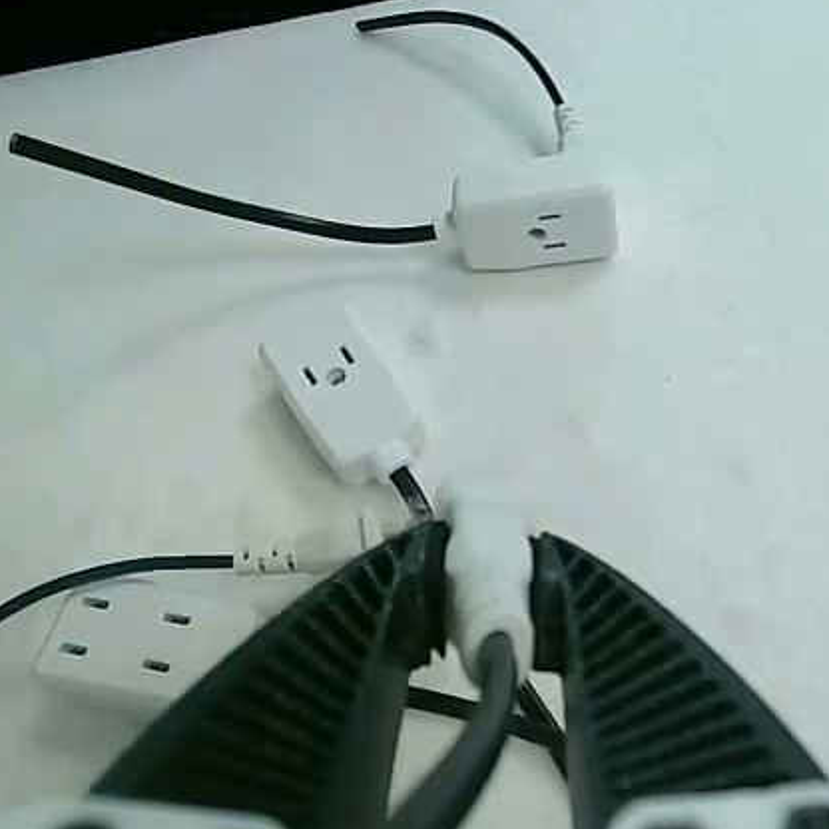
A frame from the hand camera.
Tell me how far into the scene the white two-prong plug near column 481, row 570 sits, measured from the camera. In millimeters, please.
127 millimeters
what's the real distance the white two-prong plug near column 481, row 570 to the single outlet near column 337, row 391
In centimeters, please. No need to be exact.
13 centimeters
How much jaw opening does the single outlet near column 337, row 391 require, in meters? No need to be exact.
0.03 meters
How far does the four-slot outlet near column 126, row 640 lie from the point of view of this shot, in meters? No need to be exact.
0.22 meters
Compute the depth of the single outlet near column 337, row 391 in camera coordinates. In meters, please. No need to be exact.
0.25 meters
